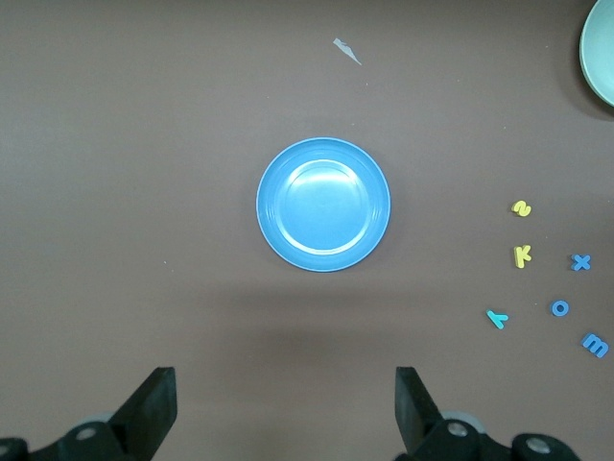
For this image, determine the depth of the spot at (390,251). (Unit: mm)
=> 575 millimetres
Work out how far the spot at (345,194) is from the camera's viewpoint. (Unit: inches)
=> 22.1 inches
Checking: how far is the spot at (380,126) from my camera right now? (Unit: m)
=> 0.562 metres
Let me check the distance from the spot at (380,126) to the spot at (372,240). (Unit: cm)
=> 17.3 centimetres
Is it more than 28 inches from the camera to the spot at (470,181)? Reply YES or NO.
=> NO
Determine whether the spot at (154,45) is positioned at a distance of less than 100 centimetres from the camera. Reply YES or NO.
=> YES
